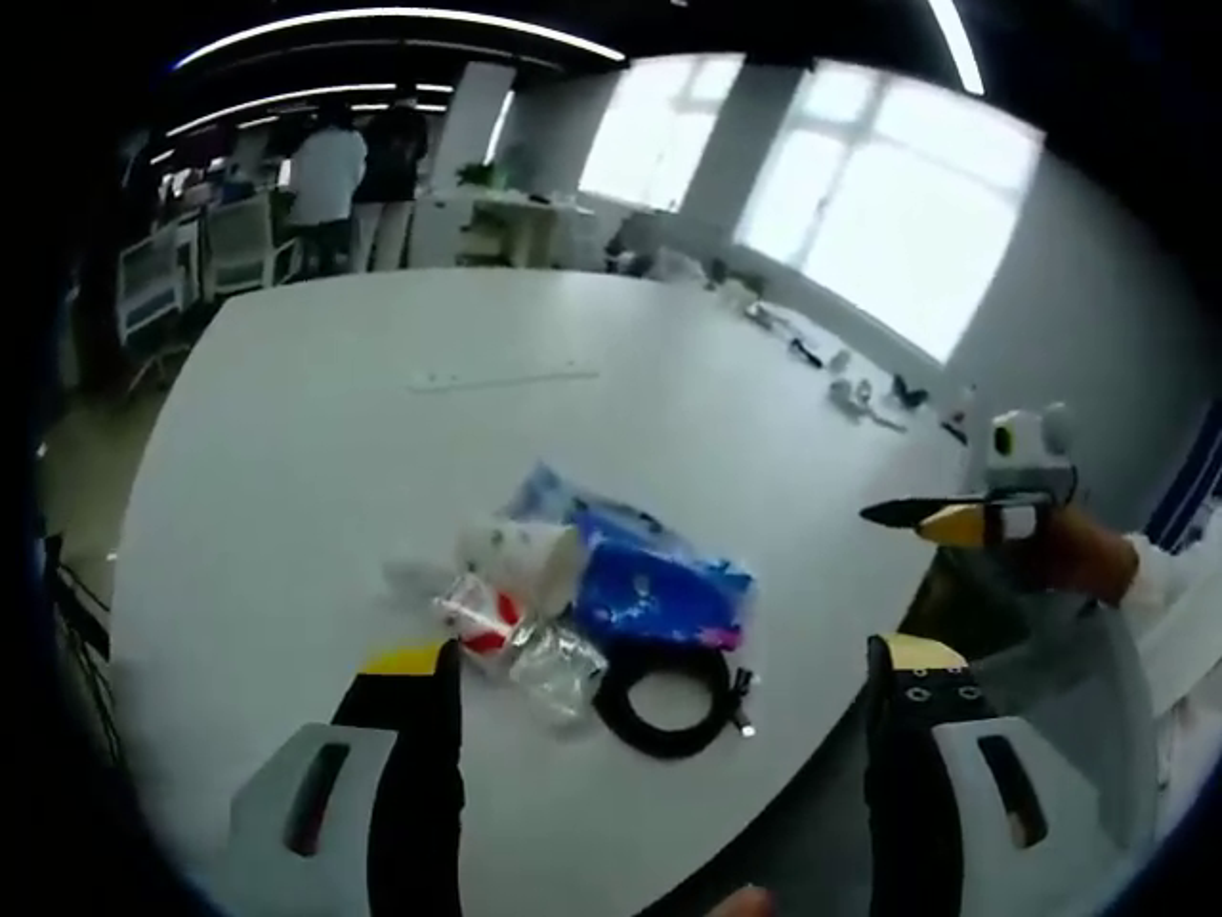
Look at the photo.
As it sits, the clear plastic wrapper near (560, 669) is 5 cm tall.
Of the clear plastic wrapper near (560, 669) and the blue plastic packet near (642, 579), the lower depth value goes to the clear plastic wrapper.
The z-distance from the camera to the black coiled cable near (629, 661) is 29 cm.
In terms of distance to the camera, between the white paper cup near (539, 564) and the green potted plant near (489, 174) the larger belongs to the green potted plant.
